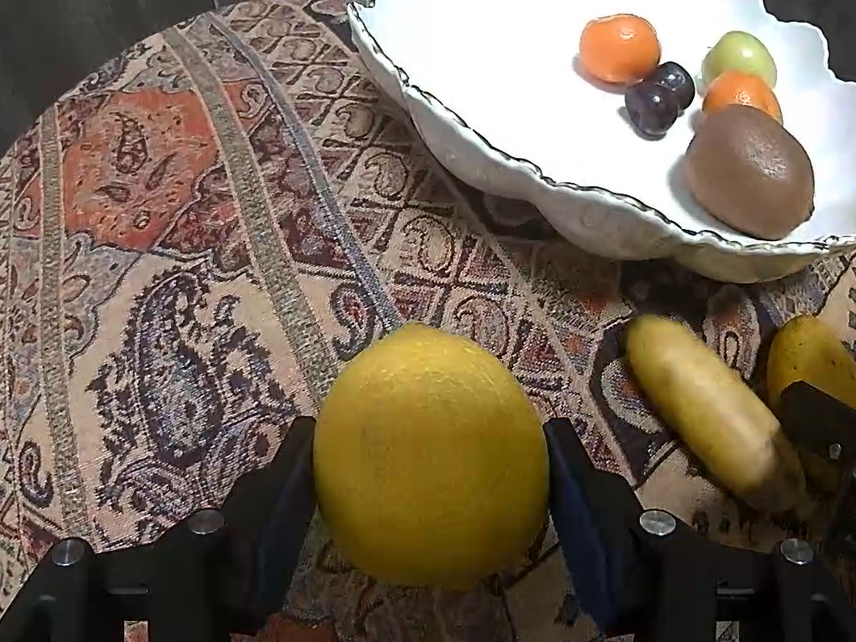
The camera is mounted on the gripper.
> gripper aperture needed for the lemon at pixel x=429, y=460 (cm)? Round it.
I'd put it at 5 centimetres.
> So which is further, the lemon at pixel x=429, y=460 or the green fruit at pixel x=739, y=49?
It's the green fruit.
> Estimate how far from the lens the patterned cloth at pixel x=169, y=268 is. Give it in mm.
It's roughly 185 millimetres from the lens.
